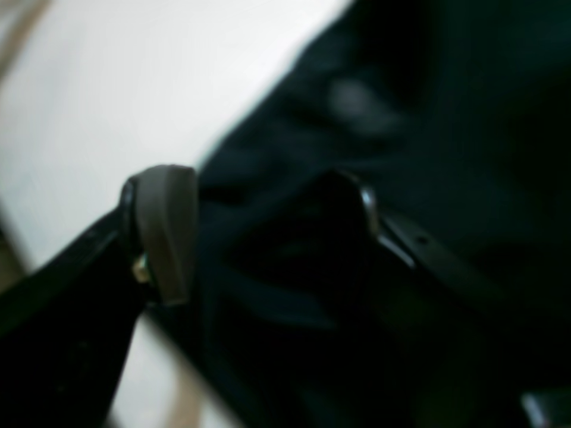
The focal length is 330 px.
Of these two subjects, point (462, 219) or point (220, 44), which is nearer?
point (462, 219)

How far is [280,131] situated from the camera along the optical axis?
17.1 centimetres

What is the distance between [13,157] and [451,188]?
262 mm

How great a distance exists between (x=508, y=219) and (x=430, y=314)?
106 mm

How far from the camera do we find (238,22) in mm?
221

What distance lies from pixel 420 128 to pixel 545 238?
0.072m

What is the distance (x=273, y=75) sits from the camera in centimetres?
20.6

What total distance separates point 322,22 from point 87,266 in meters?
0.213

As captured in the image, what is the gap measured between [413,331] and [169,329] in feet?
0.366

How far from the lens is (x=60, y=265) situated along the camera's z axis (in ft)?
0.216

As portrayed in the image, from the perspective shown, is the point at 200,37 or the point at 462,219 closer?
the point at 462,219

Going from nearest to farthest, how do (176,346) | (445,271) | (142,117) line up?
(445,271)
(176,346)
(142,117)

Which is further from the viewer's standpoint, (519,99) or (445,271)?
(519,99)

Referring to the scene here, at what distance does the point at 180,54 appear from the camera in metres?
0.216

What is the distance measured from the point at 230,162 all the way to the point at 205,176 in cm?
1.5

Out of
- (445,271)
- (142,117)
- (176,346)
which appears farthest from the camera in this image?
(142,117)

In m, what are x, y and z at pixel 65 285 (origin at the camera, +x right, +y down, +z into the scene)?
(-0.043, 0.014, 0.060)

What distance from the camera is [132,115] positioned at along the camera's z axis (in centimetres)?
20.4

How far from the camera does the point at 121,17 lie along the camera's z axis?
229 mm

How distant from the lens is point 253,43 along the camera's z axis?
0.215 m

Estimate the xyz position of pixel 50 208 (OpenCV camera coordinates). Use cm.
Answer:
(-14.4, -0.3, 18.8)

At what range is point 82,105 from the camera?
0.208 metres

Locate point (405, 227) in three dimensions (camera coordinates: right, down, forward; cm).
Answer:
(2.9, 0.3, 8.2)
